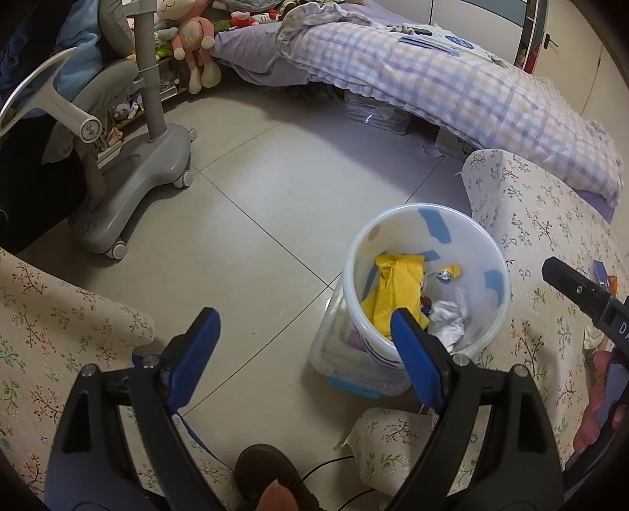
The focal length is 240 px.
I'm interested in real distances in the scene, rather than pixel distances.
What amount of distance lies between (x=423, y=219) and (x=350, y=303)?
147 mm

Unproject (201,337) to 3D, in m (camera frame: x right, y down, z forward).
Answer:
(-0.042, 0.036, 0.086)

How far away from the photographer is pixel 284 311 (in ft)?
1.669

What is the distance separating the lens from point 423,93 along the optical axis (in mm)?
455

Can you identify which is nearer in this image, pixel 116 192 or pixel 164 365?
pixel 164 365

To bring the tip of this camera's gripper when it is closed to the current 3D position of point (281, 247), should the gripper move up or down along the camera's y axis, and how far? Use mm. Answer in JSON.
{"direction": "up", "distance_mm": 37}

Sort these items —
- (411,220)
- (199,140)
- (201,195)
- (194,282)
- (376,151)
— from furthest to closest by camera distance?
1. (199,140)
2. (376,151)
3. (201,195)
4. (194,282)
5. (411,220)

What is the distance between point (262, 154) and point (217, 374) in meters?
0.684

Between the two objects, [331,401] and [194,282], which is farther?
[194,282]

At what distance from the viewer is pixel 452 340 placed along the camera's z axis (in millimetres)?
219

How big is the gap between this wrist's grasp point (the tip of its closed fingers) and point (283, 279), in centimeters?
42.1

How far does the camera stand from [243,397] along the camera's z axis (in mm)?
413

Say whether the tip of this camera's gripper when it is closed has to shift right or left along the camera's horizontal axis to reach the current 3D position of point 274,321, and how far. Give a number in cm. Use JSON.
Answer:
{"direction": "left", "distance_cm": 6.5}

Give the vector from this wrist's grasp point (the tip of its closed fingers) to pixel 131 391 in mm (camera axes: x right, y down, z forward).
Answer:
(-53, 9, -80)

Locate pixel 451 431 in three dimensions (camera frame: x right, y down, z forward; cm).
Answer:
(3.8, 4.7, 4.0)

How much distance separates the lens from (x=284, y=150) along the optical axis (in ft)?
2.590

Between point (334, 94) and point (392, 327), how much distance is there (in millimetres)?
1114

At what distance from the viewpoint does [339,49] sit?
1.786ft

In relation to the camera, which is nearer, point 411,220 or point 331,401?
point 411,220

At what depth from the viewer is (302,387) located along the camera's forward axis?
0.426 m

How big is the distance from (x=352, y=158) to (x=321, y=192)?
7.60 inches

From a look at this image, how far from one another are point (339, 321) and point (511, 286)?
262 mm

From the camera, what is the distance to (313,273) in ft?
1.819

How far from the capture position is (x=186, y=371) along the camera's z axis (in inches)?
2.77

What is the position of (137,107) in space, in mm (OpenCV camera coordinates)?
(-920, -775, 916)

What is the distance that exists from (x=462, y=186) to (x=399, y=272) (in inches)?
25.07

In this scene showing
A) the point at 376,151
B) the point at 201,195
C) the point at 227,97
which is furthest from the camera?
the point at 227,97
